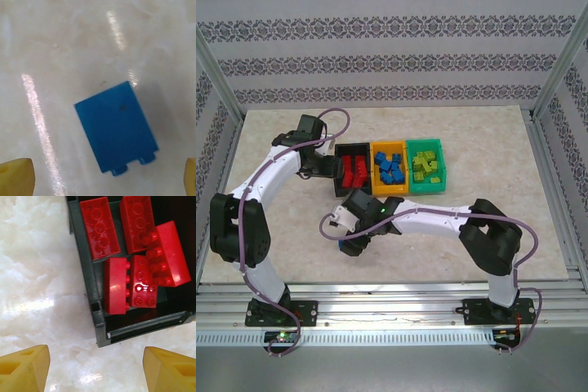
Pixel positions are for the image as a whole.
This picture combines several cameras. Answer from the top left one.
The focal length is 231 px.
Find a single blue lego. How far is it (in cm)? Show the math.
Position in the image: (116, 127)
Endpoints: (101, 92), (130, 162)
Span in the image = √((130 − 101)² + (162 − 92)²) = 76 px
Real span ≈ 3.8 cm
Distance from the camera = focal length × real span ÷ span in the image = 231 × 3.8 ÷ 76 = 11.5 cm
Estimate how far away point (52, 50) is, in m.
0.158
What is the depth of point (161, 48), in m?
0.148
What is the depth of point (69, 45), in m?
0.157
